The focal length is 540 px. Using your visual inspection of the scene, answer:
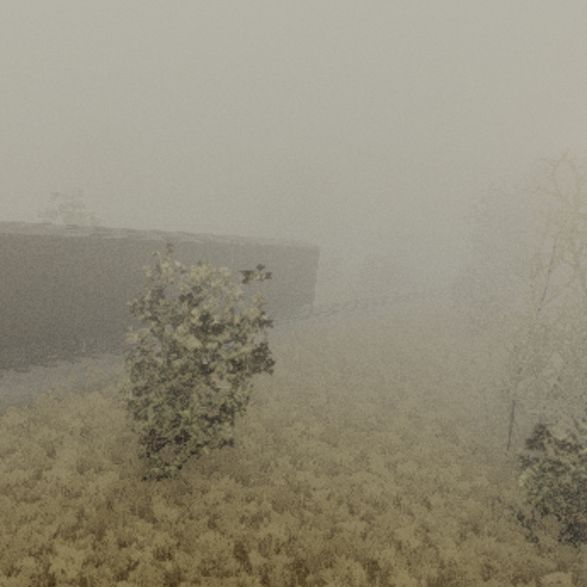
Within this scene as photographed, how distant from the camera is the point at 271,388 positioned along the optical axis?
21.8 metres

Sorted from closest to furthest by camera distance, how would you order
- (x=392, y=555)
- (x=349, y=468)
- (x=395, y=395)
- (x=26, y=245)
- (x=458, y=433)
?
(x=392, y=555), (x=349, y=468), (x=26, y=245), (x=458, y=433), (x=395, y=395)

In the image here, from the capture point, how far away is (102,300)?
66.3 ft

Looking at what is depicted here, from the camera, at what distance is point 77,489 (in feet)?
41.7

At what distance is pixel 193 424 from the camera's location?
494 inches

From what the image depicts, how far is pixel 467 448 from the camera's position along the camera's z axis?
18702 millimetres

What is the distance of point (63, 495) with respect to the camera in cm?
1217

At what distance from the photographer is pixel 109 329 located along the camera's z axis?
68.1 feet

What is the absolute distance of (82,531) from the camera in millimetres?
11360

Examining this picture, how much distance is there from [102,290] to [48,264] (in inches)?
103

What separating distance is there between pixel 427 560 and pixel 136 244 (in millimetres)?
14781

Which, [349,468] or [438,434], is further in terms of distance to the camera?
[438,434]

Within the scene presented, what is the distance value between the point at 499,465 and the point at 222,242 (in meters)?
15.0

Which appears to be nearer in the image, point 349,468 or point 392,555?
point 392,555

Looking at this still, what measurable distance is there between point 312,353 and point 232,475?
13.5 meters

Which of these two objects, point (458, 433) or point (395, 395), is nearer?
point (458, 433)

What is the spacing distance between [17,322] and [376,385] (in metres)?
14.0

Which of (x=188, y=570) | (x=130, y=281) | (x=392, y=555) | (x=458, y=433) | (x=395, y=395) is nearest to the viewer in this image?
(x=188, y=570)

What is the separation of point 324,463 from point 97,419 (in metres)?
6.73

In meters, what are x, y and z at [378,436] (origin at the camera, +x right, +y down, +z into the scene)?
(2.61, 4.38, 17.91)
